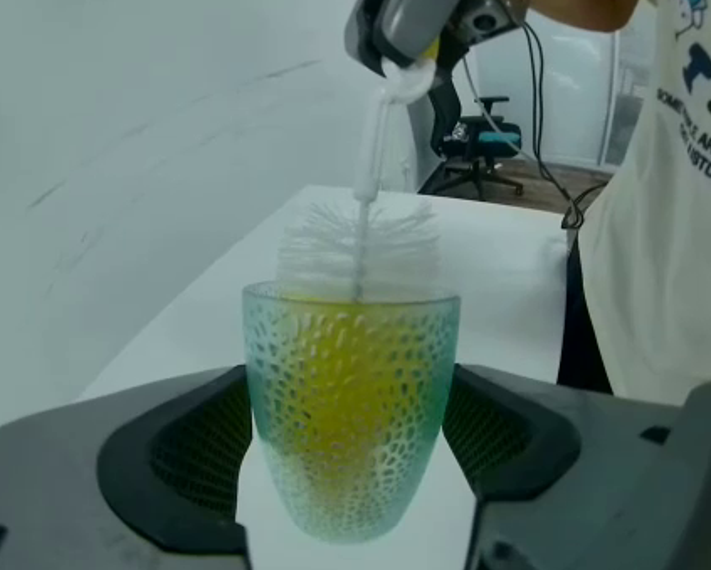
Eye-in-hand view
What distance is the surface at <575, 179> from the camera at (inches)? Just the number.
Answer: 64
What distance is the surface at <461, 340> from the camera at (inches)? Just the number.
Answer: 12
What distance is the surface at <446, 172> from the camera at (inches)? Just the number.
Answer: 69
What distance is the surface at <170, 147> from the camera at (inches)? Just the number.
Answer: 19
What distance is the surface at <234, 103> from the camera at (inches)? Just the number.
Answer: 22
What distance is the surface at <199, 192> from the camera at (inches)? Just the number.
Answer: 23
